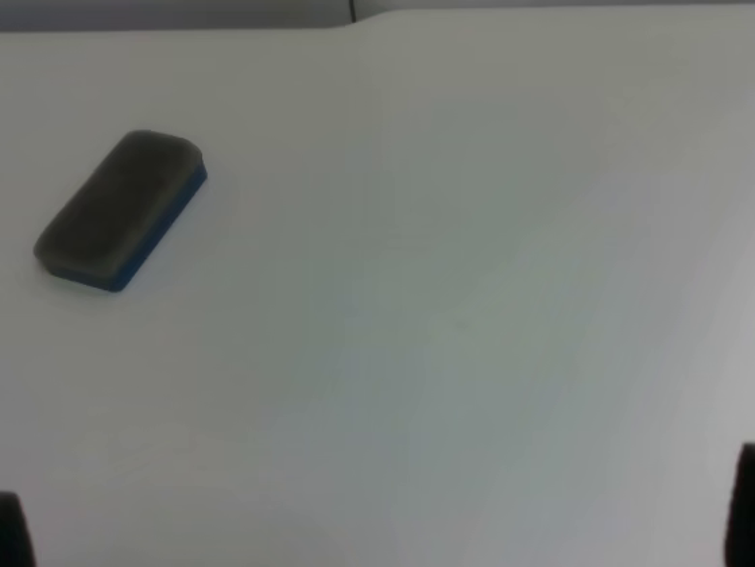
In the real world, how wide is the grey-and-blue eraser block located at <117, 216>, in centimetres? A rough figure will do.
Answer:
The grey-and-blue eraser block located at <117, 216> has a width of 6 centimeters.
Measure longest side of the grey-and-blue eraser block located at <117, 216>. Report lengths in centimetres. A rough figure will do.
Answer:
Physically, the grey-and-blue eraser block located at <117, 216> is about 11 centimeters in length.
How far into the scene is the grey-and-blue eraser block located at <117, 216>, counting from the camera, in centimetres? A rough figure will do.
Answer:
The grey-and-blue eraser block located at <117, 216> has a depth from the camera of 48 centimeters.
